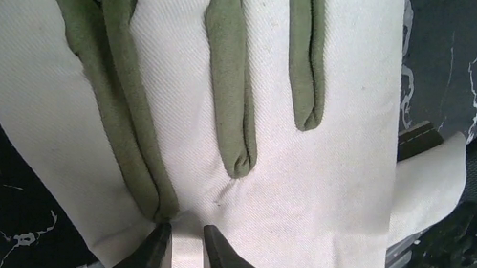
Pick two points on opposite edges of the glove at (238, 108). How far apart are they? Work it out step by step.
True size ≈ 13.3 cm
Opposite edges: (70, 219), (403, 1)
Size in the image = √((403 - 70)² + (219 - 1)²) = 398 px
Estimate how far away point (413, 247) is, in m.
0.311
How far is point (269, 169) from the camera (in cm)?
14.5
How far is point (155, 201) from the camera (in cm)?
12.9
